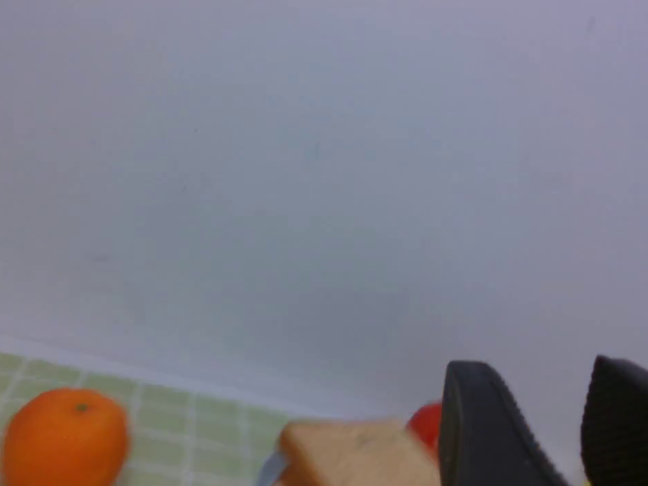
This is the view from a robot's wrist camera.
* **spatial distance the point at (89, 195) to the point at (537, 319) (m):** 0.464
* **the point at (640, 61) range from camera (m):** 0.599
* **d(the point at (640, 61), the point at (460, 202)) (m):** 0.212
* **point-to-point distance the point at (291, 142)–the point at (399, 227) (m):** 0.134
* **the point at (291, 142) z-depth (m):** 0.552
